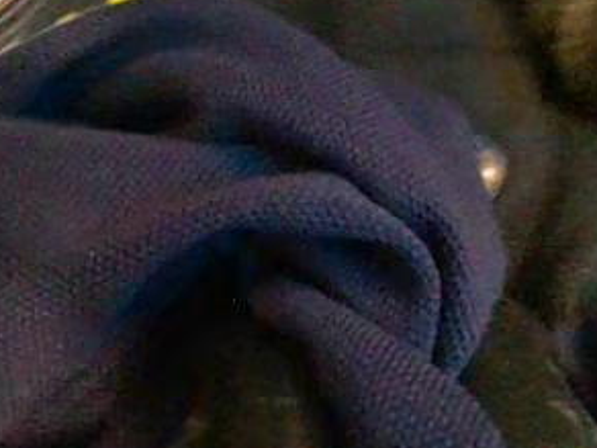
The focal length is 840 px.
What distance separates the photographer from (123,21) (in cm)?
9.1

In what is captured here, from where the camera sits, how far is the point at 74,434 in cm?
8.0

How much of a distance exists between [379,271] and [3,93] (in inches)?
2.08

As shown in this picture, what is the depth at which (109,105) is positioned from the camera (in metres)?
0.09

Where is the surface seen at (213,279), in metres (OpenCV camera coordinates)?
(-0.008, 0.005, 0.077)

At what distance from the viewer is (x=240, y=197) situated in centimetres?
6.8

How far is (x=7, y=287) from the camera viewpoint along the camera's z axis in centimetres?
7.6

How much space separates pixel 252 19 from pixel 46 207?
2.8 centimetres

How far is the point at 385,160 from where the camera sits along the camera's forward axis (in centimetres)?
6.9

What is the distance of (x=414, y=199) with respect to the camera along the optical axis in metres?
0.07

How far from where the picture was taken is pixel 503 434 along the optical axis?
62 mm

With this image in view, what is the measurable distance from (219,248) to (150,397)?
0.056 ft

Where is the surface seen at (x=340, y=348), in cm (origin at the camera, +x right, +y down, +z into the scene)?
(0.3, 0.9, 6.3)

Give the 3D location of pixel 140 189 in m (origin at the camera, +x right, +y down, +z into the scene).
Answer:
(-0.014, -0.003, 0.073)

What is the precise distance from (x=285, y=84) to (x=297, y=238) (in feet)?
0.05

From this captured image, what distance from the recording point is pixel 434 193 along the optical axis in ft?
0.22

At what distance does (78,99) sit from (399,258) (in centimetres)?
4.4
